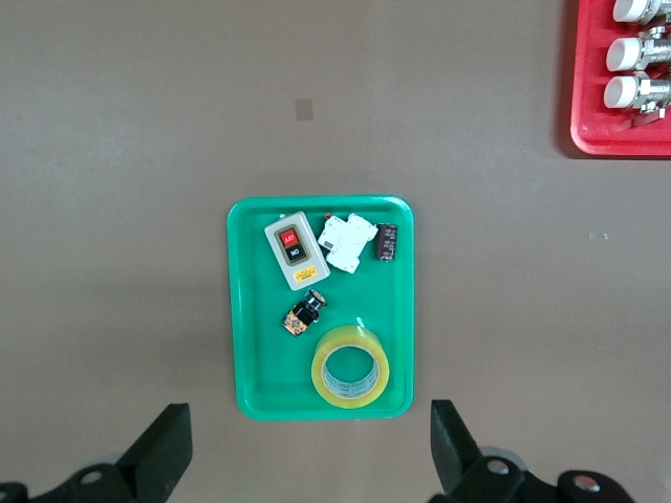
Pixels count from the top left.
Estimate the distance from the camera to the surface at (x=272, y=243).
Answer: Around 55.4cm
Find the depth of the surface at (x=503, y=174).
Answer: Around 59.7cm
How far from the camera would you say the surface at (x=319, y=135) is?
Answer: Around 58.6cm
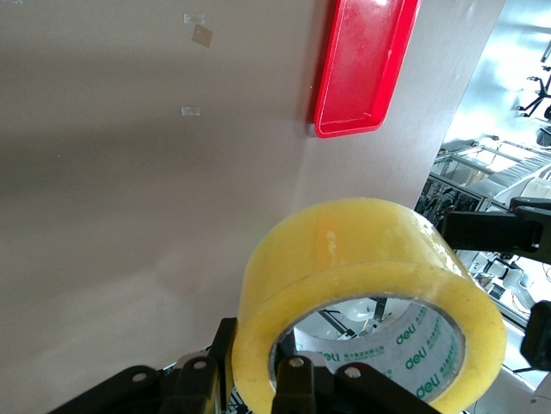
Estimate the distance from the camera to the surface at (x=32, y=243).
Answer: Around 47.6cm
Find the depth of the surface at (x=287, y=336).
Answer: Around 14.0cm
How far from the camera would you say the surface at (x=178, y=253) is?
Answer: Around 67.2cm
